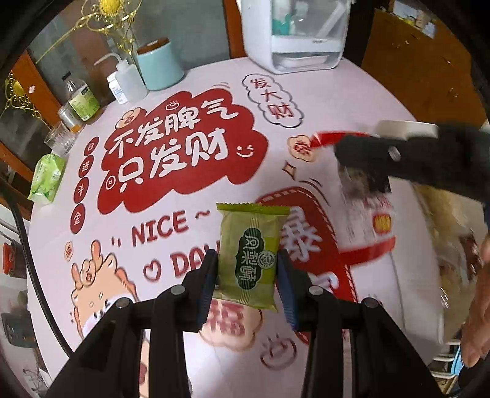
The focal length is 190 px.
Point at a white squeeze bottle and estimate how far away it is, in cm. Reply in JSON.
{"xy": [130, 80], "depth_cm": 33.3}
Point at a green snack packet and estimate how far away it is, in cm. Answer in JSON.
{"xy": [251, 254], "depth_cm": 10.9}
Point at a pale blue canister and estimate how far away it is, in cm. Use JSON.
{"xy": [159, 65], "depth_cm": 32.9}
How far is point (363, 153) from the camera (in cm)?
7.6
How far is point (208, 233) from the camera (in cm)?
23.6
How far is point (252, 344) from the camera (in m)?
0.18
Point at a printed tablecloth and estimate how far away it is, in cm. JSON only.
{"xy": [330, 101], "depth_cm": 33.0}
